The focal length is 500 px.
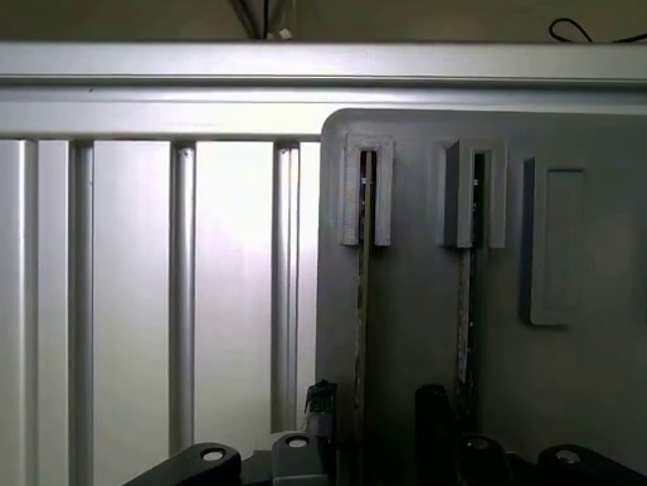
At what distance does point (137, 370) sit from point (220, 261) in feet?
0.176

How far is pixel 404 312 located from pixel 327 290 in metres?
0.028

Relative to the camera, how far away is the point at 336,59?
187 millimetres

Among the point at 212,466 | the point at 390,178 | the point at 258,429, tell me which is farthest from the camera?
the point at 258,429

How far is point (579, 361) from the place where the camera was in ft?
0.569

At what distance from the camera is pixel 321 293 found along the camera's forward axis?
17.5 cm

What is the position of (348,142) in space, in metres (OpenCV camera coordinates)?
(0.008, -0.032, 0.159)

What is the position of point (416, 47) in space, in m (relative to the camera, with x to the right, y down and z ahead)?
(0.035, -0.073, 0.186)

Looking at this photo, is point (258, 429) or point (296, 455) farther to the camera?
point (258, 429)

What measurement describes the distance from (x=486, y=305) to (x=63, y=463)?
173mm

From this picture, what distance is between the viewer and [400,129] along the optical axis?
17.5cm

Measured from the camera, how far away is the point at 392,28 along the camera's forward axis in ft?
3.413

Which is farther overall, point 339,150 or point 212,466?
point 339,150

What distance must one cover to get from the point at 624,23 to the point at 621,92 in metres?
1.064

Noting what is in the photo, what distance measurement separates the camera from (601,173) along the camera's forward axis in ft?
0.567

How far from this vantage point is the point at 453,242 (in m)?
0.164

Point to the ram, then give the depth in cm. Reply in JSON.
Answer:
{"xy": [365, 322], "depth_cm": 16.4}

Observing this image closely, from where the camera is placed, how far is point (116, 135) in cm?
19.2
